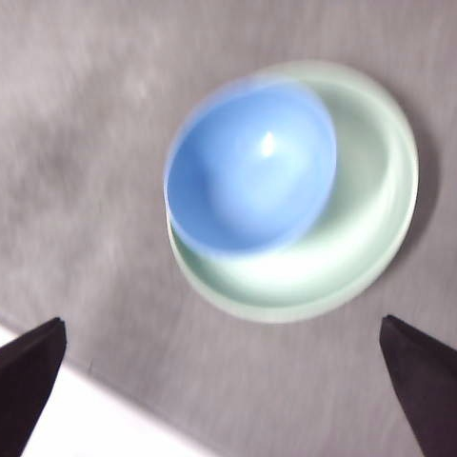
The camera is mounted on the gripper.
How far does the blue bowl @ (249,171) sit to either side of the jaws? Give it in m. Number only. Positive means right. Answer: 0.023
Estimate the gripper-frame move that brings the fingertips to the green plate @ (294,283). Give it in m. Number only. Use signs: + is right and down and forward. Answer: 0.054, 0.086, 0.184
